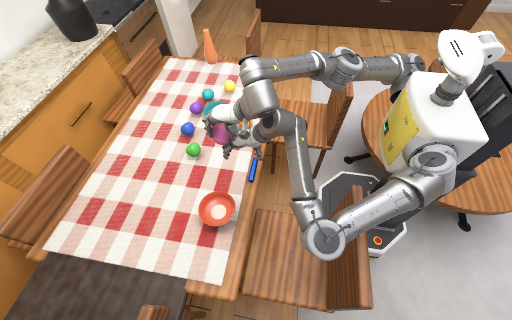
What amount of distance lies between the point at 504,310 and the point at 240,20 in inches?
159.10

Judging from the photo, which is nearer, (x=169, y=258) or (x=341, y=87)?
(x=341, y=87)

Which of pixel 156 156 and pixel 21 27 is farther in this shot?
pixel 21 27

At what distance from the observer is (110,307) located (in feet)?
2.562

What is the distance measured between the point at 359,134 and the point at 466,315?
4.653ft

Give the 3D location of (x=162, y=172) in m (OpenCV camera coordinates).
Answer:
(-0.442, 0.059, 1.072)

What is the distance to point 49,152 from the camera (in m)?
1.340

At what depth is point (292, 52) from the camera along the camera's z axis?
292.9 centimetres

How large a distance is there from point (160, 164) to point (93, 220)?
350mm

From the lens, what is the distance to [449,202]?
127.0 centimetres

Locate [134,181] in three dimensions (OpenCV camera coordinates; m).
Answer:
(-0.561, 0.099, 1.048)

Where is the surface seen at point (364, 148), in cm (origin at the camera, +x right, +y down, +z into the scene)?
(96.8, -10.3, 202.5)

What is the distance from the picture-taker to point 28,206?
2.833ft

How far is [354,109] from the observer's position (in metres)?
2.301

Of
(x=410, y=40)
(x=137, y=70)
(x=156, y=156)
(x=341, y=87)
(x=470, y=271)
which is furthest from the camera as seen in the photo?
(x=410, y=40)

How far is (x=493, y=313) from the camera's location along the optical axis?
133.4 cm

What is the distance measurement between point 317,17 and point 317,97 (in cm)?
158.0

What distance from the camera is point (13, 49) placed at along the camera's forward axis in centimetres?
143.6

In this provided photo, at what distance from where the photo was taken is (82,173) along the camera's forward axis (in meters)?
1.080

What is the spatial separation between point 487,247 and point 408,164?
1467 mm

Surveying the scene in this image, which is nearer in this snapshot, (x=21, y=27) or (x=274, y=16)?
(x=21, y=27)

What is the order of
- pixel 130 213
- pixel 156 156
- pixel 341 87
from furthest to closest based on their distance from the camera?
pixel 156 156
pixel 130 213
pixel 341 87

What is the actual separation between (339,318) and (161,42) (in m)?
2.663
